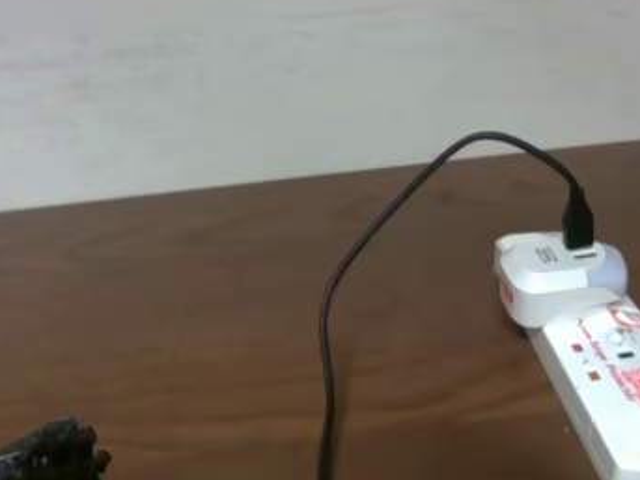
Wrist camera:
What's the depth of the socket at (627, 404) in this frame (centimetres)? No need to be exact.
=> The depth is 27 centimetres.
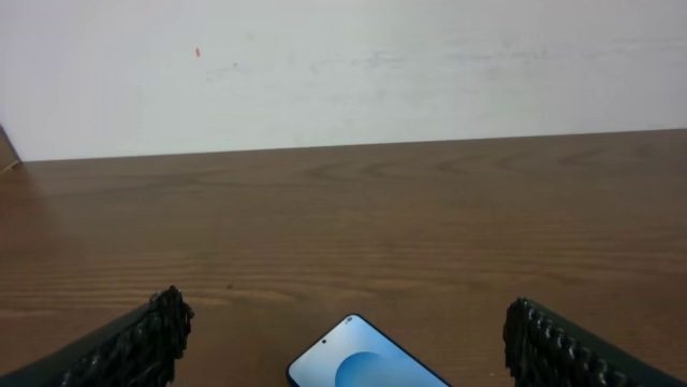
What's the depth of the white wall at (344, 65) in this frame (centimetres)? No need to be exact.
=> The depth is 55 centimetres.
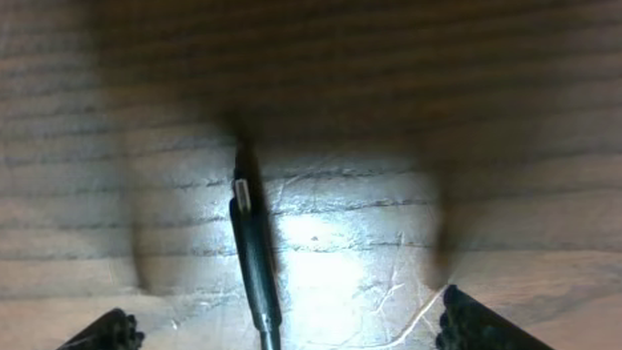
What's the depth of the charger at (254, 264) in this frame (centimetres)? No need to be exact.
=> The depth is 9 centimetres.
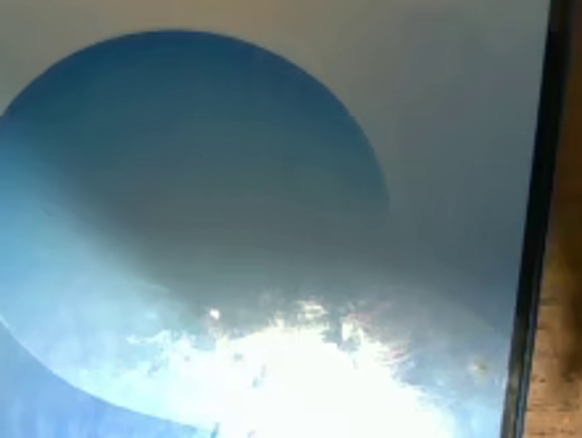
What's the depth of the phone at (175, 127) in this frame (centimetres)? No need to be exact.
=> The depth is 8 centimetres.
